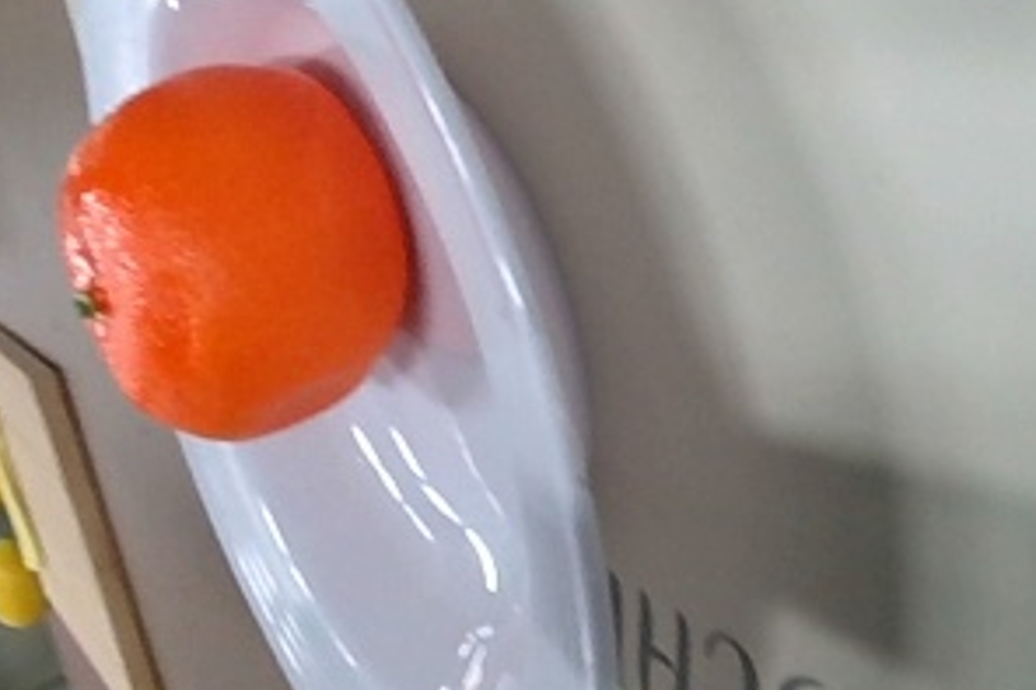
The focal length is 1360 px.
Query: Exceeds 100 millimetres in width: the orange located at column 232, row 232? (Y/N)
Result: N.
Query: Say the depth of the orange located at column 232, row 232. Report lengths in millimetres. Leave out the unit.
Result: 231
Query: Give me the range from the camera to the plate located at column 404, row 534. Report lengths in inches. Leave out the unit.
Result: 11.4
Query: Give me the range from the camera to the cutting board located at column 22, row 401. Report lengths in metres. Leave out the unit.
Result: 0.830
